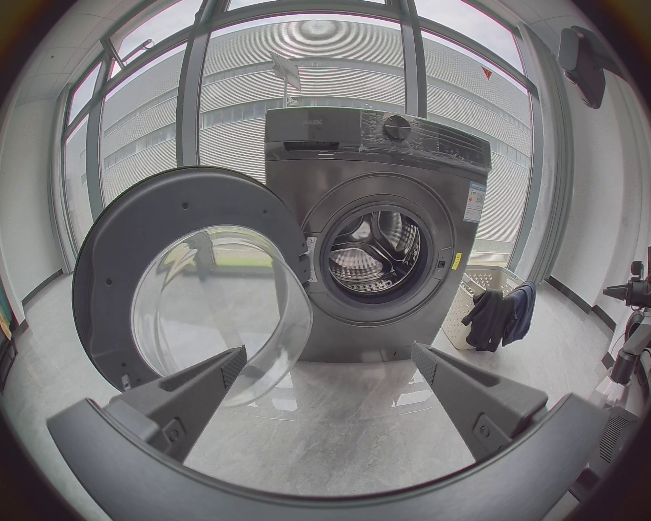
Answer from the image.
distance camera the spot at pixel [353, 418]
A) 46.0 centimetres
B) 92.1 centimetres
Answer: A
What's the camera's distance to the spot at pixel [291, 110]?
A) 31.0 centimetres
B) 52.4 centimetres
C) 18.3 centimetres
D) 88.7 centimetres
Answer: A
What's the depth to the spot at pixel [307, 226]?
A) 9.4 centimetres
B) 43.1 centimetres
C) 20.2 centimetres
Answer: B
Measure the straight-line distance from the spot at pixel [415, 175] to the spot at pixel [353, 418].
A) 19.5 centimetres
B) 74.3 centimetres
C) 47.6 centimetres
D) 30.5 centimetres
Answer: B
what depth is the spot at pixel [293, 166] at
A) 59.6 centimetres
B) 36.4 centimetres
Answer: B
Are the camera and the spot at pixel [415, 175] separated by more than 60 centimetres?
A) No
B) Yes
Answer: A
